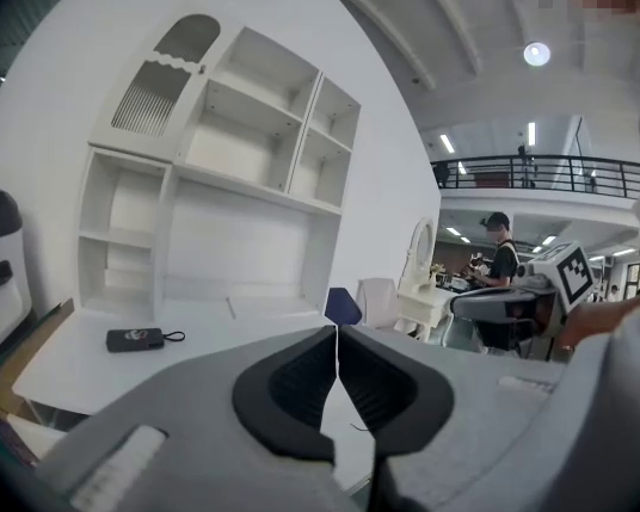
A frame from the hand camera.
Tell me: point (x=337, y=199) or point (x=505, y=210), which is nearer the camera?
point (x=337, y=199)

What's the distance from my viewpoint to point (x=374, y=86), in cm?
109

Let me know the depth of point (x=297, y=190). Report lengths in cm.
94

What's the depth to point (x=285, y=272), in cm?
100

depth from camera for point (x=313, y=229)
Report lengths in cm.
100

Judging from the image, how far is point (x=374, y=86) from point (x=313, y=229), in cm?
137

